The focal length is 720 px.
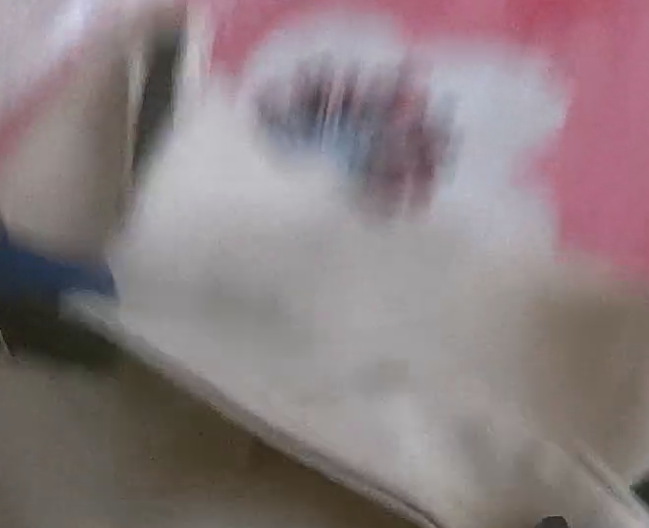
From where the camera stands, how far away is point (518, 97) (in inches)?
14.42

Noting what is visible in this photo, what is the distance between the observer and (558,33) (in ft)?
1.350

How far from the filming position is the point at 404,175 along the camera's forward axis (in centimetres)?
33.7

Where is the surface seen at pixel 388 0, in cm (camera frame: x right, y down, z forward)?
(3.8, -18.5, 49.2)

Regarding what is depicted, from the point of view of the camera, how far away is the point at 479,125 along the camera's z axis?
0.355 m

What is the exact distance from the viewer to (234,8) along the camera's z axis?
54.9cm

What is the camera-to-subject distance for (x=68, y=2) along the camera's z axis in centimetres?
55.7

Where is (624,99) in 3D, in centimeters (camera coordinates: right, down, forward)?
(14.8, -8.8, 34.6)

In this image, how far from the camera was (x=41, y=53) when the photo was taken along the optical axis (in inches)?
21.36

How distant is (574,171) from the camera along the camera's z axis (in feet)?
1.025

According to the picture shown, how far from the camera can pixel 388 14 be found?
0.473 m

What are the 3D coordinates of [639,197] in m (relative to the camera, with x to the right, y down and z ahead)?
(0.131, -0.031, 0.289)
